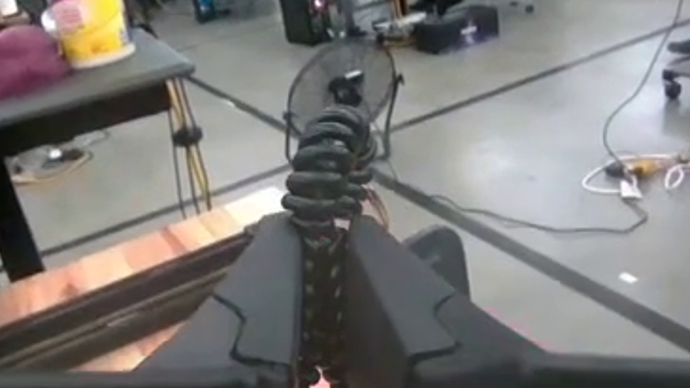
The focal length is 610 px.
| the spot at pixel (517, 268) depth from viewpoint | 198.3 centimetres |
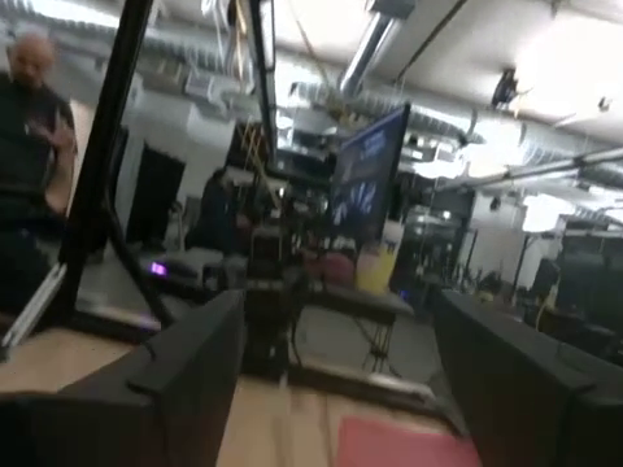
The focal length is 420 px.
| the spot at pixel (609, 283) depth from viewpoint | 490.4 centimetres |
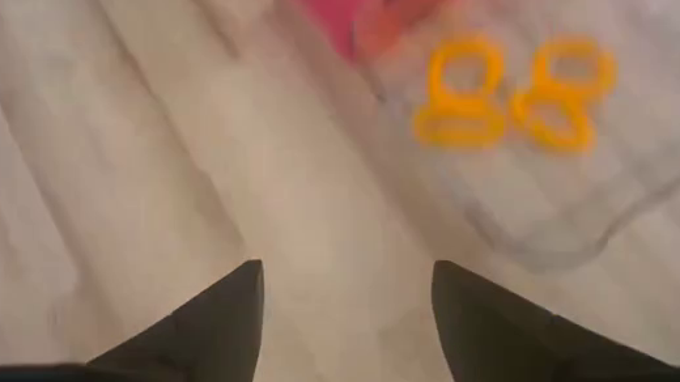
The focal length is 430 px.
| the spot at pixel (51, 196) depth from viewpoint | 35.9 centimetres |
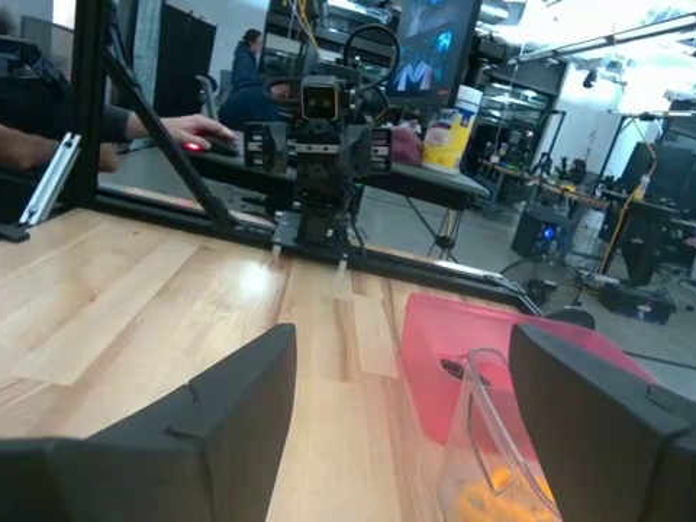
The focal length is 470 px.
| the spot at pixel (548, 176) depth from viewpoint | 517.6 centimetres |
